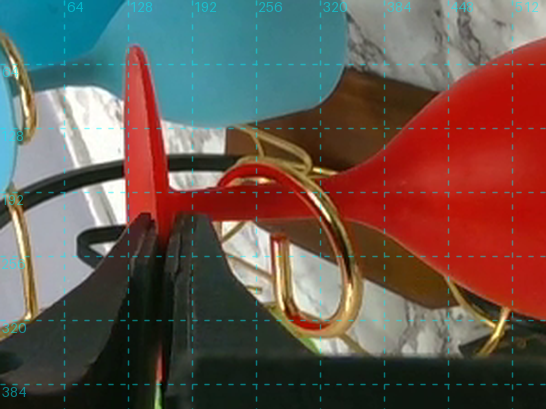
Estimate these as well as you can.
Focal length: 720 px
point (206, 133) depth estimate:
567 mm
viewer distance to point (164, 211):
140 mm
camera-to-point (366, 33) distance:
447 mm
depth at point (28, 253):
266 mm
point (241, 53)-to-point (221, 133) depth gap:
263 mm
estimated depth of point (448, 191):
165 mm
